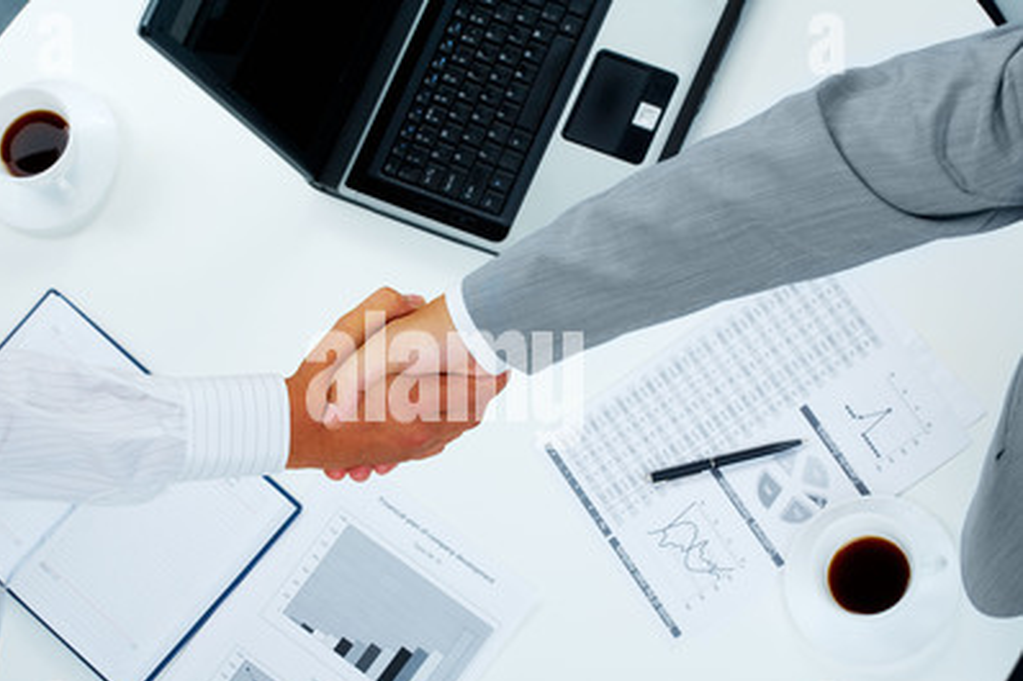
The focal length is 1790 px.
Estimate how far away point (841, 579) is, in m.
1.42
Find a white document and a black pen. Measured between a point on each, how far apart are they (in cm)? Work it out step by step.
White document: pixel (738, 407), depth ≈ 145.8 cm
Black pen: pixel (723, 461), depth ≈ 145.0 cm
Gap across the image ≈ 4.6 cm
Depth gap = 145.8 - 145.0 = 0.8 cm
Distance = √(gap across the image² + depth gap²) = √(4.6² + 0.8²) = 4.7 cm
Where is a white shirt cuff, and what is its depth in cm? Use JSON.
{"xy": [237, 427], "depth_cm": 141.8}
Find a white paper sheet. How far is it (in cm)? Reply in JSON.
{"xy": [335, 646], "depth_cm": 148.5}
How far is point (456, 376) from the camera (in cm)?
142.5
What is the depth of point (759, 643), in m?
1.45
